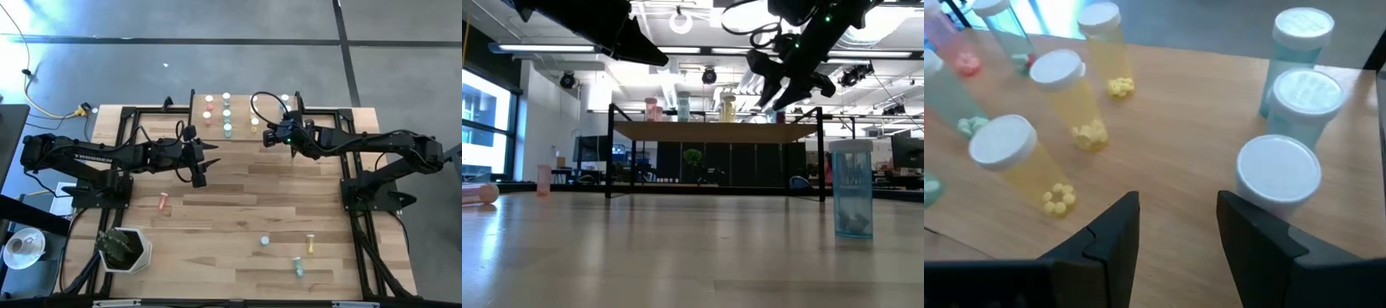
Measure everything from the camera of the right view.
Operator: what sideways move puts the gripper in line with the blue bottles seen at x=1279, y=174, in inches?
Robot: right by 1 inch
